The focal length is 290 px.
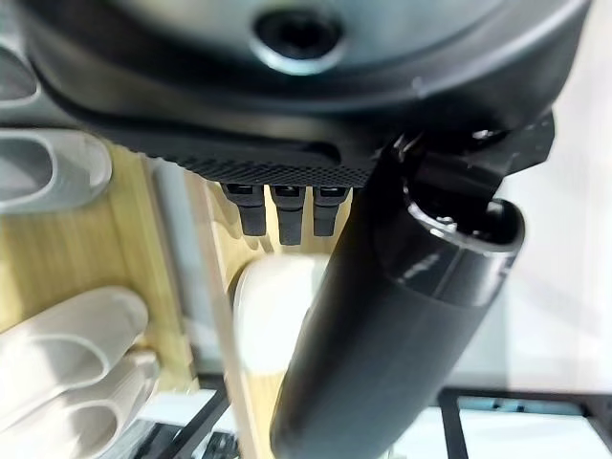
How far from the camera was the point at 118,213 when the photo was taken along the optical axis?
0.444 metres

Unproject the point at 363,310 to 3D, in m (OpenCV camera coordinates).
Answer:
(0.009, 0.014, 0.057)

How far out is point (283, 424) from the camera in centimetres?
8.4

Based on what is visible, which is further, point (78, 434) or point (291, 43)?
point (78, 434)

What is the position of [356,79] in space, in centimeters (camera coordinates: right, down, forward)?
(0.6, -2.5, 4.5)

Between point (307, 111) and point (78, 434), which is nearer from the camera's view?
point (307, 111)

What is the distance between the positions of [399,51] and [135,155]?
1.577ft

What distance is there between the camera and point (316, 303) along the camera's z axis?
0.234ft

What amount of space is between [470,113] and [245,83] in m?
0.038

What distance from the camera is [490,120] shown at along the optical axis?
51 millimetres

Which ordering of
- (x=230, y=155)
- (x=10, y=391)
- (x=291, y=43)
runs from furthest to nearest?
1. (x=10, y=391)
2. (x=230, y=155)
3. (x=291, y=43)

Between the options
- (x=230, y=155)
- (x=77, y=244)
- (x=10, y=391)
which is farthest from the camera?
(x=77, y=244)

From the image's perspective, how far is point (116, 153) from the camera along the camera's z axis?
0.420 metres

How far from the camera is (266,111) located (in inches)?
1.94

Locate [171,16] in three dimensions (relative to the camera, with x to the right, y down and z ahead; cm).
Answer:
(-2.0, -3.0, 3.8)

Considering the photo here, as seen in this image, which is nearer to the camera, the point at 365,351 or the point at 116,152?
the point at 365,351

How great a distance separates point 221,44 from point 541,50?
47 millimetres

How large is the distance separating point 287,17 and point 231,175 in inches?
1.88

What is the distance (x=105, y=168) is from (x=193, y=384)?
387mm

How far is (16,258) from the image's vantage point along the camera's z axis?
343 millimetres

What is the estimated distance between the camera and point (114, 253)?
1.476 ft

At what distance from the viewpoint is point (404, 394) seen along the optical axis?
6.3cm

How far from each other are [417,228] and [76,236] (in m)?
0.505
